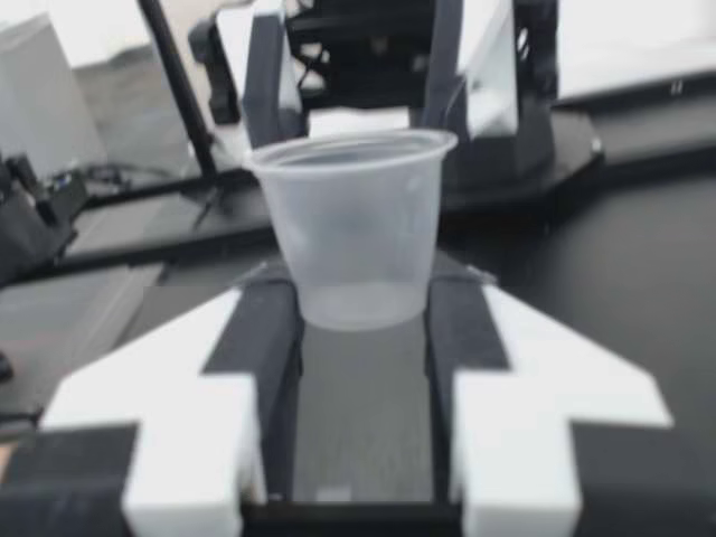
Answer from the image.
Kindly provide the distance between the surface at (562, 206) and the surface at (562, 229). I need it in millimetres. Digits only.
Answer: 41
Looking at this photo, what's the depth of the surface at (562, 206)? I need it in millimetres. Digits only.
Answer: 595
distance camera the surface at (31, 223)
I need it in millimetres. Digits only.
Answer: 755
I'm trying to figure out if the surface at (706, 264) or the surface at (533, 186) is closer to the camera. Which?
Answer: surface at (706, 264)
Estimate the distance that separates the surface at (31, 223) and the surface at (135, 257). I need it in millimetres. Digits only.
Answer: 128
Could you estimate how far the surface at (562, 229) is from the camera? I need it in millimetres. Digits only.
Answer: 561
In this photo, does the surface at (135, 257) lie less than 460 mm from the point the shot was taken from? Reply YES or NO.
Answer: NO
